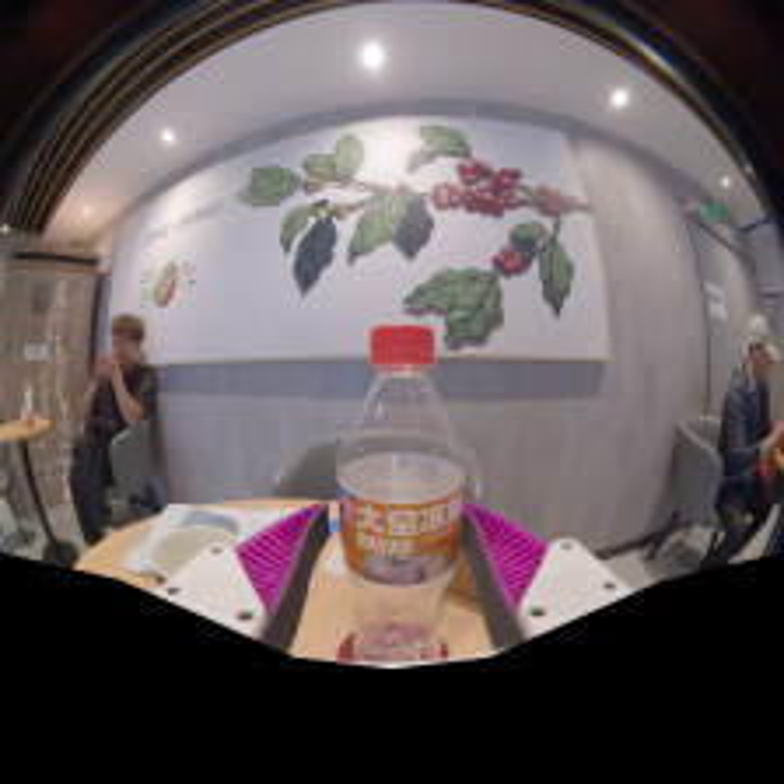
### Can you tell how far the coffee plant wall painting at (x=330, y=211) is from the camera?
Close to 44.4in.

